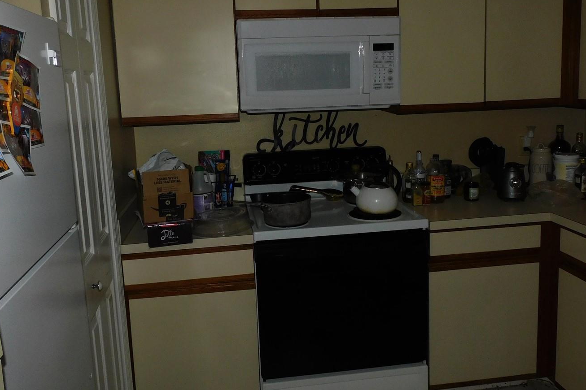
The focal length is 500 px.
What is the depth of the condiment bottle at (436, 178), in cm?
254.2
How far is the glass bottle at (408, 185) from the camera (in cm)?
251.0
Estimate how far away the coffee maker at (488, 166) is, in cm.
264.3
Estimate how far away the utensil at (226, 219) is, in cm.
219.4
